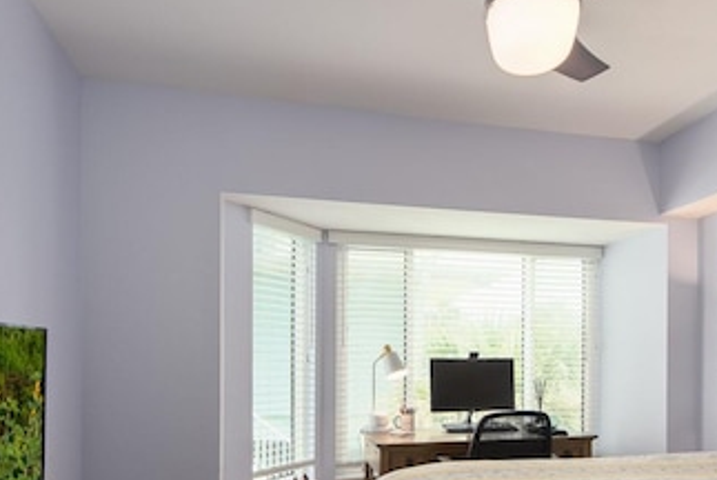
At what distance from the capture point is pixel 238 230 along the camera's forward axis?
3074mm

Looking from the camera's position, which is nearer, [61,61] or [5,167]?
[5,167]

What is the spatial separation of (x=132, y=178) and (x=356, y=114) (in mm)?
1128

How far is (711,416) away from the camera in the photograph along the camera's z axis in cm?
304

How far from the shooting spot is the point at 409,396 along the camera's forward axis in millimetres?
3717

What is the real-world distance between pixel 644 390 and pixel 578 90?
1900 mm

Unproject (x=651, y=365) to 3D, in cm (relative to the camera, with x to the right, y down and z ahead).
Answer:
(181, 77, 333)

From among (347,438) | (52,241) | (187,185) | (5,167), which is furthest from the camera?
(347,438)

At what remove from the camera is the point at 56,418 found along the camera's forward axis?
92.2 inches

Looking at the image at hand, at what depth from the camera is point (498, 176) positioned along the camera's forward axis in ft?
10.5

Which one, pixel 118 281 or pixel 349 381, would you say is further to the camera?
pixel 349 381

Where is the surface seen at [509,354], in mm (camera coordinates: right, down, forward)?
(1074, 815, 3912)

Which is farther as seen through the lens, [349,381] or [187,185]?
[349,381]

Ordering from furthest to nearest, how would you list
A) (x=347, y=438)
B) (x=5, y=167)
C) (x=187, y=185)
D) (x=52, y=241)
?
1. (x=347, y=438)
2. (x=187, y=185)
3. (x=52, y=241)
4. (x=5, y=167)

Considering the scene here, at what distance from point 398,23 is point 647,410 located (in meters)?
2.68

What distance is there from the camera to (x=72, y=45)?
263cm

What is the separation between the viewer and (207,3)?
90.1 inches

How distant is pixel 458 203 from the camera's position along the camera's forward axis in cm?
314

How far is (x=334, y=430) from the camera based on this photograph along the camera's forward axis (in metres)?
3.49

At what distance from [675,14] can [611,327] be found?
2308 mm

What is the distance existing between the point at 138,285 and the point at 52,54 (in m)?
0.99

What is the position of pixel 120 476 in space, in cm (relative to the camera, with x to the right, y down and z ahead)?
(-107, 109, 261)

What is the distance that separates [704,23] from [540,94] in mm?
779
